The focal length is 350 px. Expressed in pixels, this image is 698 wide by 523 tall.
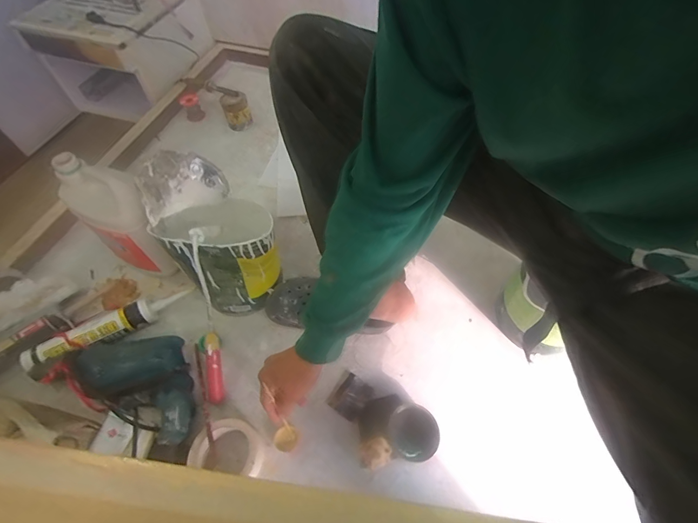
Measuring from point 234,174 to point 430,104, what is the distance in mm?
754

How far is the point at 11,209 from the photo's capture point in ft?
4.723

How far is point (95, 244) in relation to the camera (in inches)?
32.32

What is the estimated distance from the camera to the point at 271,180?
91.7 cm

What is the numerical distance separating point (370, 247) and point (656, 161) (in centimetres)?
27.1

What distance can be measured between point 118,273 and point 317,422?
54.4cm

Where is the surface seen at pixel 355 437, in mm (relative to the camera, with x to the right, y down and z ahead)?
(12, 300, 600)

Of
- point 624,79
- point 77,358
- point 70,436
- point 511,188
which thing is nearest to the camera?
point 624,79

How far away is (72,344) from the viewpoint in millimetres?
643

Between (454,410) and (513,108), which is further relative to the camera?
(454,410)

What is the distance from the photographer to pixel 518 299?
645 mm

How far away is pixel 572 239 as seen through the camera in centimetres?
36.4

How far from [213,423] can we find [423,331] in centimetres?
40.4

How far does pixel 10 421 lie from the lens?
548 millimetres

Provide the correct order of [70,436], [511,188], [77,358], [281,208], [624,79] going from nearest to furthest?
[624,79], [511,188], [70,436], [77,358], [281,208]

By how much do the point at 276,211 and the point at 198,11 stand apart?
802 mm

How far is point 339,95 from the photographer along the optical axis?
474 millimetres

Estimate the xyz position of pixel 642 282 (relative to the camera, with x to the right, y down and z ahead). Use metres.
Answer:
(0.267, 0.019, 0.312)

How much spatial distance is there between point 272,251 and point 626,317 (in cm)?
50.6

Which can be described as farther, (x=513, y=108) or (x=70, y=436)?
(x=70, y=436)

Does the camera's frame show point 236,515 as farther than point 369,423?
No

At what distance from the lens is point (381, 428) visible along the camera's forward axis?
0.596 m

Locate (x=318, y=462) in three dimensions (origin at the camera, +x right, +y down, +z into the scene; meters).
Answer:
(-0.049, 0.331, 0.581)
